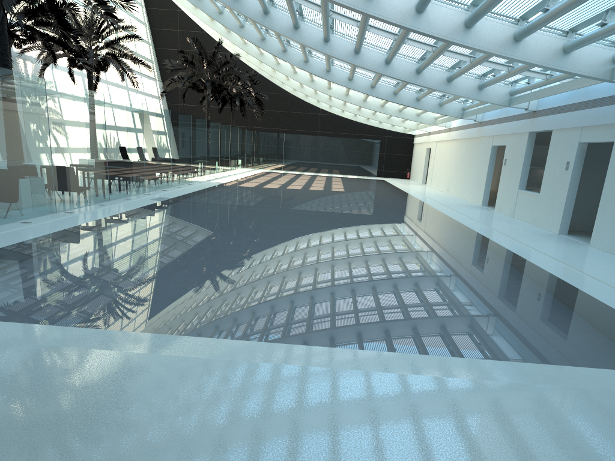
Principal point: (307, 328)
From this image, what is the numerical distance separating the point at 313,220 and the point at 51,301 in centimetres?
864

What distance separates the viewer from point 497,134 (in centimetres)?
1927

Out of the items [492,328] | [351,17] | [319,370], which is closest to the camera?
[319,370]

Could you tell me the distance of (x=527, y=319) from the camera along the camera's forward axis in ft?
19.9

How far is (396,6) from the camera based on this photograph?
32.0 ft

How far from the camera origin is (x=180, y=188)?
19.3 metres

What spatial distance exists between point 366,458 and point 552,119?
14657 mm

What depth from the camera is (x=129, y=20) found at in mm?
33785

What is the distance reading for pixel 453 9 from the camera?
972cm

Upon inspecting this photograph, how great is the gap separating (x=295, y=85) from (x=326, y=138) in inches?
251

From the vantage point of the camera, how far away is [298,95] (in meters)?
38.3

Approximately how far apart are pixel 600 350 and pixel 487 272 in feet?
11.6

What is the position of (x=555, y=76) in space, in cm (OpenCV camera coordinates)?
(588, -597, 1242)

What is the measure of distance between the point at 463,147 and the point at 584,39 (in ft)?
52.2

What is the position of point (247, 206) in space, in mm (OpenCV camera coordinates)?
(-1763, -3539, 15294)

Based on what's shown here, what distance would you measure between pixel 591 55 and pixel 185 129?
1502cm

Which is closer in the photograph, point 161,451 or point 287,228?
point 161,451

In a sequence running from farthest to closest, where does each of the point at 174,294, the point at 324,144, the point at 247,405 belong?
the point at 324,144 → the point at 174,294 → the point at 247,405

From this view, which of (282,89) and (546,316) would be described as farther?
(282,89)

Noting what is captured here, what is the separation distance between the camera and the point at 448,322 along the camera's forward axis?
5.78 m

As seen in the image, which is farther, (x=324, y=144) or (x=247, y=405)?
(x=324, y=144)

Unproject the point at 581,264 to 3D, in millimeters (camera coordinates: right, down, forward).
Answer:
(4996, -1160, 9563)

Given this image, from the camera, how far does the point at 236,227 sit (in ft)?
37.3
